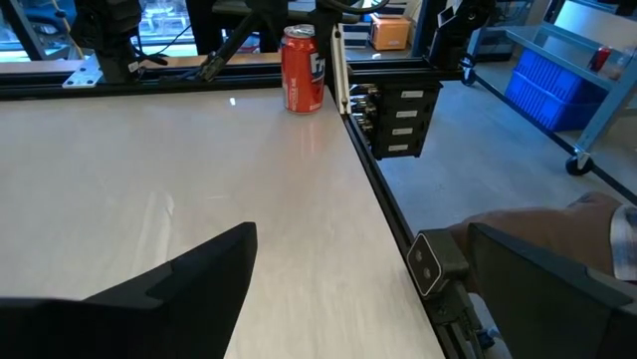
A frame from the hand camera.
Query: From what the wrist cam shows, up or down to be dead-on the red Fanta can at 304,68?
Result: Up.
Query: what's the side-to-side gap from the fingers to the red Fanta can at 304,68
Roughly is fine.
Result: Left 0.04 meters.
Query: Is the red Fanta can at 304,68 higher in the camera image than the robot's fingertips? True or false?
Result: True.
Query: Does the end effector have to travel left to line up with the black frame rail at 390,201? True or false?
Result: False.
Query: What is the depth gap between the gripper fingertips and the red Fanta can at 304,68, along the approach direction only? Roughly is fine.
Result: 0.41 meters.
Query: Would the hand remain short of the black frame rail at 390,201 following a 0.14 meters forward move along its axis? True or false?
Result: True.
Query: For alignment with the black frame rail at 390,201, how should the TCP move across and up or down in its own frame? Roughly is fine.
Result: Right 0.07 meters, then down 0.10 meters.
